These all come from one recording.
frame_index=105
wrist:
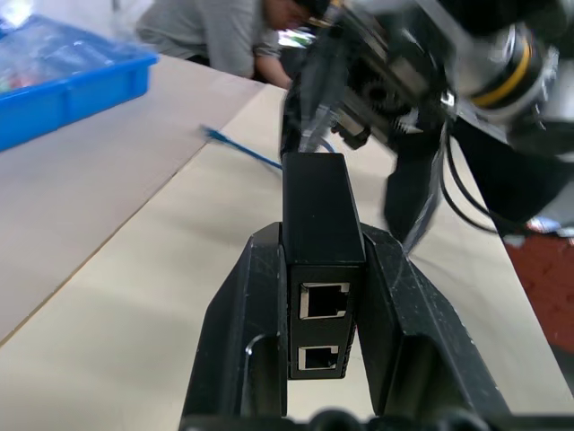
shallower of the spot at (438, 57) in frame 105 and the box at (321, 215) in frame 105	the box at (321, 215) in frame 105
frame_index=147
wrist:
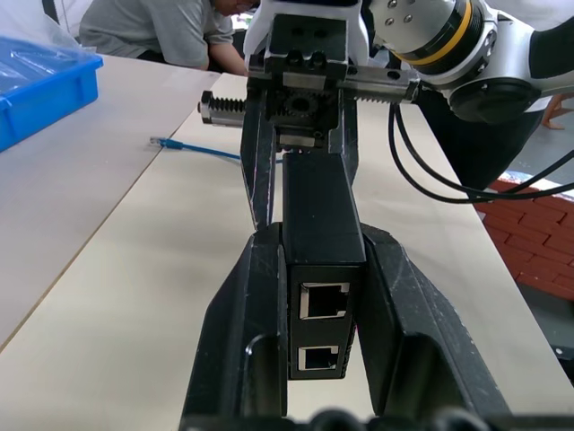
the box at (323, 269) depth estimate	74 mm
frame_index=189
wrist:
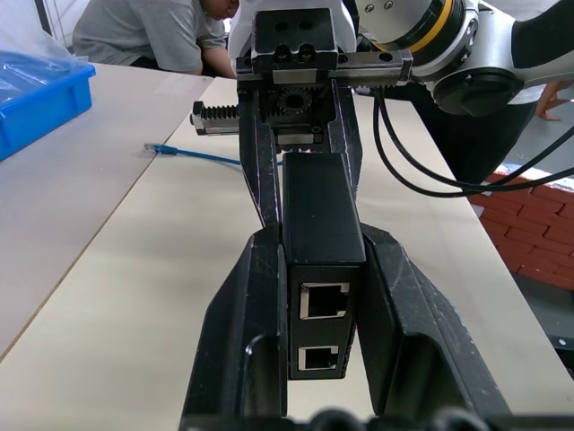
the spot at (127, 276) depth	282 mm
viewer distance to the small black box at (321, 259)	75 mm
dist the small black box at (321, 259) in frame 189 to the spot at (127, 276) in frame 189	249 mm
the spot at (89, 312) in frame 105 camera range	237 mm
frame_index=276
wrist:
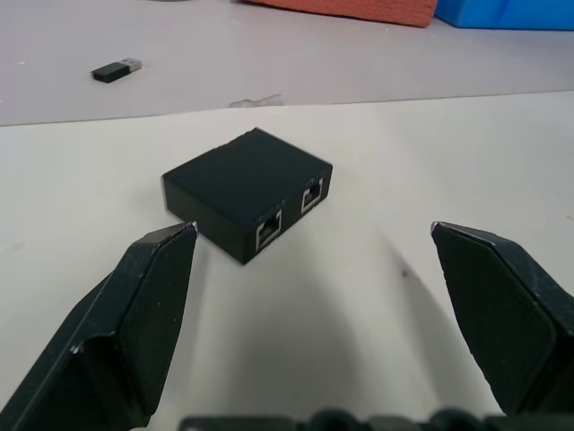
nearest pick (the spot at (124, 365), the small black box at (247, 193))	the spot at (124, 365)
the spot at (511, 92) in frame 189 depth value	274 mm
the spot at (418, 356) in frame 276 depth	102 mm
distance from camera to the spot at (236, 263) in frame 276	124 mm
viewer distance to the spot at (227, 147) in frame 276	151 mm
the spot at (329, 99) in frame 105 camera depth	150 mm
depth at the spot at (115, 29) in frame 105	522 mm
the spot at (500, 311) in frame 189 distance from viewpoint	288 mm
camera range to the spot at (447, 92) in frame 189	283 mm
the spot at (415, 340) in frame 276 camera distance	106 mm
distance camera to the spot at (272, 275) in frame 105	67 mm
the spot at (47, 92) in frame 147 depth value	422 mm
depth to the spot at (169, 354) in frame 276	82 mm
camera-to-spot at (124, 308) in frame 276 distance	61 mm
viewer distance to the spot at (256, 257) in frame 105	72 mm
